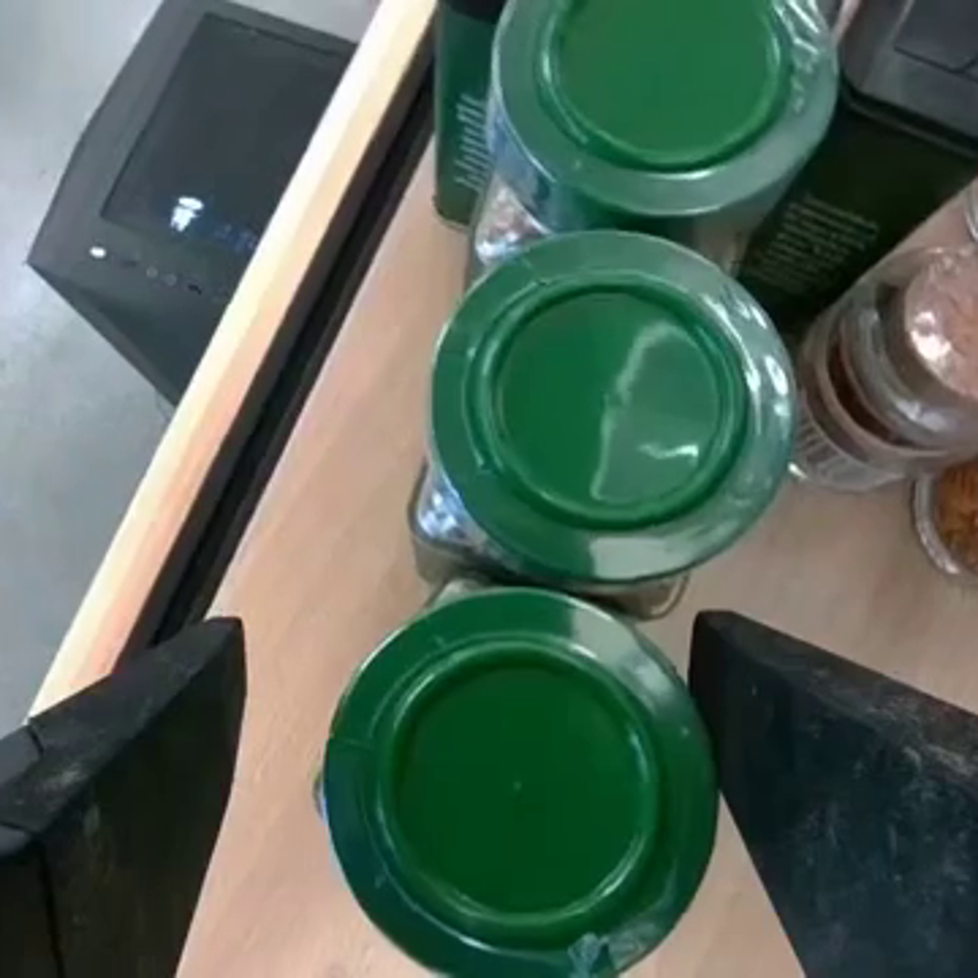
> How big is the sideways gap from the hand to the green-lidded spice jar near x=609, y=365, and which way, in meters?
0.016 meters to the right, approximately.
